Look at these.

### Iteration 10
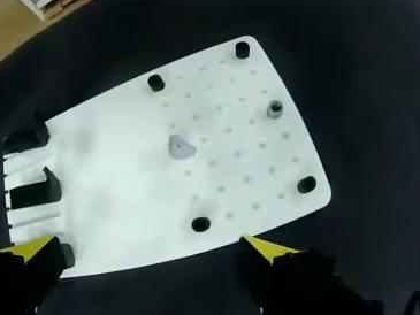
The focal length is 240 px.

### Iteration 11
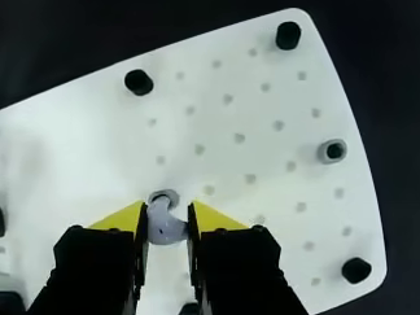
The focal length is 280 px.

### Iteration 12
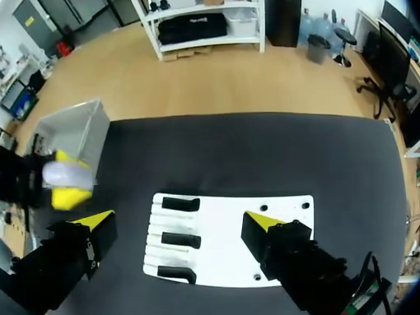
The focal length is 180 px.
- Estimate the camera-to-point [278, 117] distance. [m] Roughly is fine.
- 0.36 meters.
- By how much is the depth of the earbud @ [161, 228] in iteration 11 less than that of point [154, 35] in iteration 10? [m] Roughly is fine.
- 0.12 meters.
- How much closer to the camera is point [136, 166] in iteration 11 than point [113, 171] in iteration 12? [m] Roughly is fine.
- 0.22 meters.
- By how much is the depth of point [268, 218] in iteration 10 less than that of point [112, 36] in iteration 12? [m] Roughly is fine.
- 2.24 meters.
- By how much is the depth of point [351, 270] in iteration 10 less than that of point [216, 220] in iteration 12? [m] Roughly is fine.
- 0.13 meters.
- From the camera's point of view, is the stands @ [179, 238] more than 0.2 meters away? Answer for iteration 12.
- Yep.
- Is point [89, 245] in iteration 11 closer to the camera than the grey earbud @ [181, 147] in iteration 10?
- Yep.
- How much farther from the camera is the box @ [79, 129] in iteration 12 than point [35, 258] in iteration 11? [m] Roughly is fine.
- 0.29 meters.
